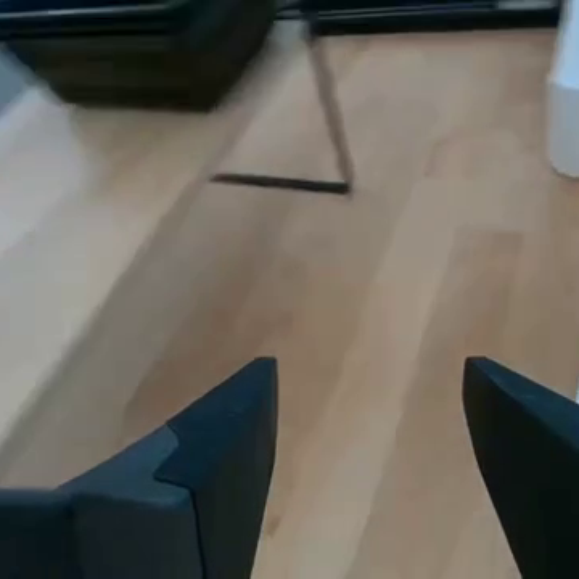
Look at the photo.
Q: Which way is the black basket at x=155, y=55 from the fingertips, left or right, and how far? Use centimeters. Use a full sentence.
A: With respect to the gripper tips, the lateral displacement of the black basket at x=155, y=55 is 9.6 cm to the left.
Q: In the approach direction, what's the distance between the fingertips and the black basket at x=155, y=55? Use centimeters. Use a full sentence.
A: The gripper's remaining advance to be level with the black basket at x=155, y=55 is 19.4 cm.
